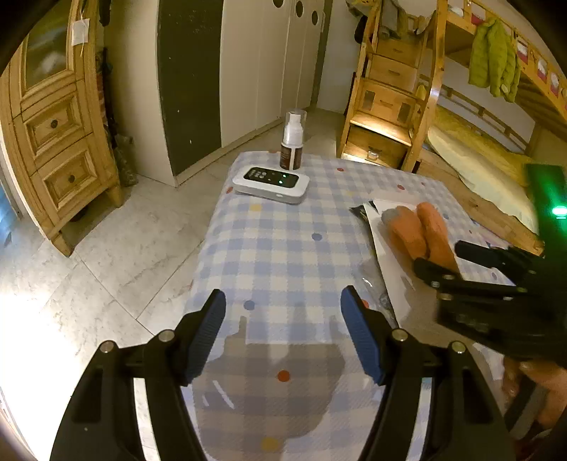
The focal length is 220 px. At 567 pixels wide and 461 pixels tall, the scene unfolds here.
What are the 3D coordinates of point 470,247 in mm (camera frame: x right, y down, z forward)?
(187, 8, 158)

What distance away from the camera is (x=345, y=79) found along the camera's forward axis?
1.984 metres

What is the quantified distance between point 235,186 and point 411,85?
1927 mm

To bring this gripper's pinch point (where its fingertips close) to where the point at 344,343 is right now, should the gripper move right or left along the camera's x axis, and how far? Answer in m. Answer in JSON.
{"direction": "right", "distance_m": 0.050}

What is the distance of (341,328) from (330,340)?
0.047 feet

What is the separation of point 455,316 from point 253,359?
14.3cm

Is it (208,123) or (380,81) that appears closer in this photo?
(208,123)

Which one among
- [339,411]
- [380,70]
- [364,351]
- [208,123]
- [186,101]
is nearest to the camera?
[364,351]

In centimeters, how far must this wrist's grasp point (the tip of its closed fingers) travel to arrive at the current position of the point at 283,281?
6.5

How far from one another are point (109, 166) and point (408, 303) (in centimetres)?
109.2

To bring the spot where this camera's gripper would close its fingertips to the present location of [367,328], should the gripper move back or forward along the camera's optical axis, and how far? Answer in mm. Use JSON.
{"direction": "back", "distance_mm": 51}

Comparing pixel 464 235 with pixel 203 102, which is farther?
pixel 203 102

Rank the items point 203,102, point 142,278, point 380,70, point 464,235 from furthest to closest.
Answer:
point 380,70 > point 203,102 > point 142,278 > point 464,235

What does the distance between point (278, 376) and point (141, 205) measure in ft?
3.384

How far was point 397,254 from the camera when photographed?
0.222 m

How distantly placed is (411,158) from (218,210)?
1.267 metres

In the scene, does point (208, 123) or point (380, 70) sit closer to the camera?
point (208, 123)

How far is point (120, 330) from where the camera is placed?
1.618 feet

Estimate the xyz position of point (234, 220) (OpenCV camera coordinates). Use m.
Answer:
(-0.055, -0.023, 0.248)

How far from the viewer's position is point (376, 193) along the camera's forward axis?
1.028ft

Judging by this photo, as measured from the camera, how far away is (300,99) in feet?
6.036

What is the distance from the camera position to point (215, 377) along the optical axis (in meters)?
0.132

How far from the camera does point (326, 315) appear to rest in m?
0.174

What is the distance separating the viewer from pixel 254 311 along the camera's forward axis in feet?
0.568

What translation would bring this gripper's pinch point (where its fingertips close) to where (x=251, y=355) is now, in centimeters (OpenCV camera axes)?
(-2.4, 5.2, 1.7)

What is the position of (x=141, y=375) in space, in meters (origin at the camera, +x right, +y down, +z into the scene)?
(-0.053, 0.051, 0.057)

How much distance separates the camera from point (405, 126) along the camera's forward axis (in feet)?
4.090
